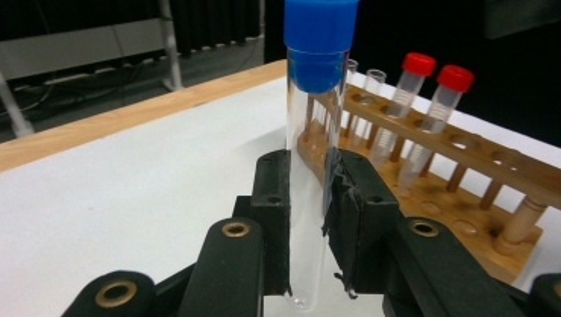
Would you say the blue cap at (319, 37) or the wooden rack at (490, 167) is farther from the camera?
the wooden rack
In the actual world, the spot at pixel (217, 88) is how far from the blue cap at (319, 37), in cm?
roughly 50.2 cm
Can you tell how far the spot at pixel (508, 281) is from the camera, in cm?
roughly 24.2 cm
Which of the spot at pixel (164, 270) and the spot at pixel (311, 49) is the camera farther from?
the spot at pixel (164, 270)
